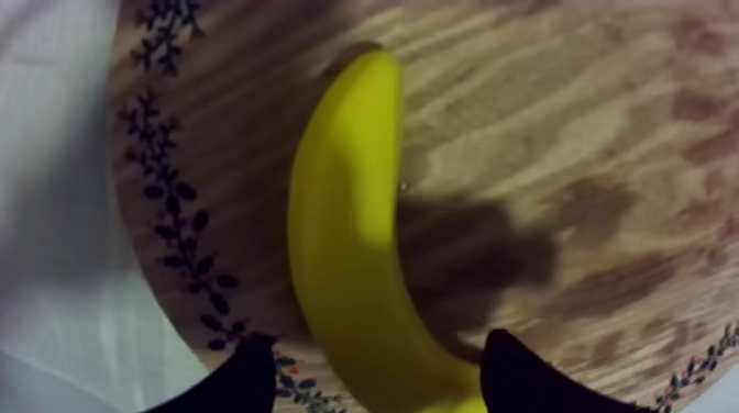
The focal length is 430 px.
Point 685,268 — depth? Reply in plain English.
It's roughly 5.7 inches from the lens.
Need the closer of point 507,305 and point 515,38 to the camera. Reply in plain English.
Point 515,38, it seems.
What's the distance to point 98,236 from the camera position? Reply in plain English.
Around 6.0 inches.
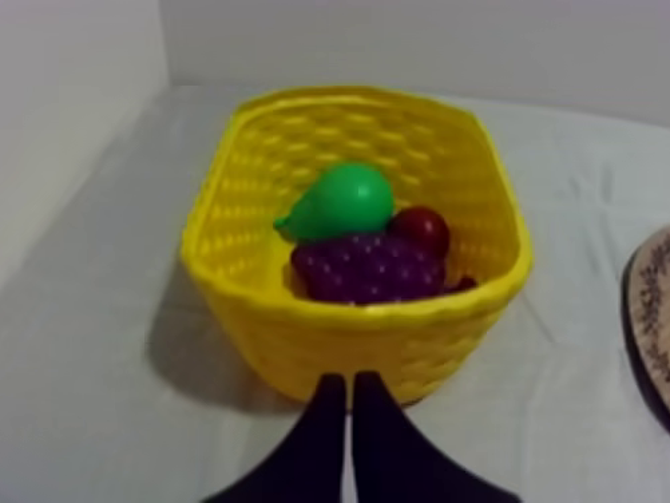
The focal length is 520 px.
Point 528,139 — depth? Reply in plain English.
It's roughly 21.5 inches from the lens.
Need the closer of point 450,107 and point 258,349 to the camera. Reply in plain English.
Point 258,349, it seems.
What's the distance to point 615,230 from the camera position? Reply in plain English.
Around 16.7 inches.
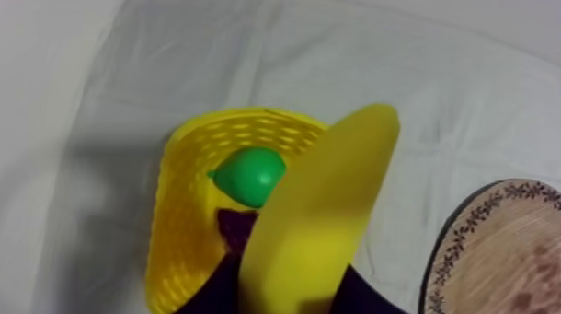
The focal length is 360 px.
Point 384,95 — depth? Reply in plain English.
It's roughly 18.3 inches from the lens.
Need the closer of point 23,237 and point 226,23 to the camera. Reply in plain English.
Point 23,237, it seems.
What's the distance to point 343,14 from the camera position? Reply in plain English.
Around 19.7 inches.
